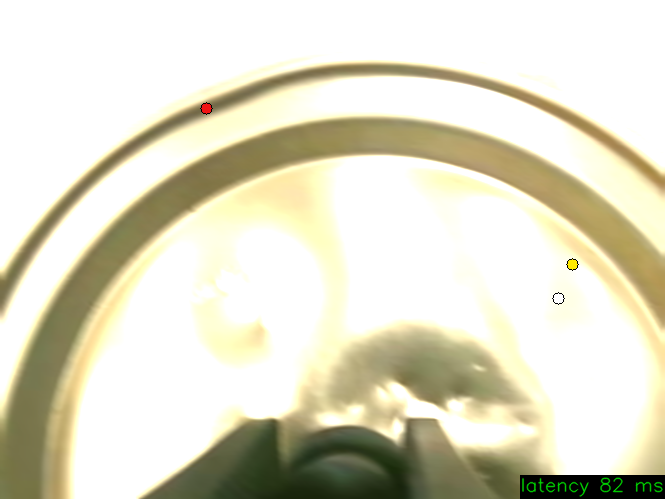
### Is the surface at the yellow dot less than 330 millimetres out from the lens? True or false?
true

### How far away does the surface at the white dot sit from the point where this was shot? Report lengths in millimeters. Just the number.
132

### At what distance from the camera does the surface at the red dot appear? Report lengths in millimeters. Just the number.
142

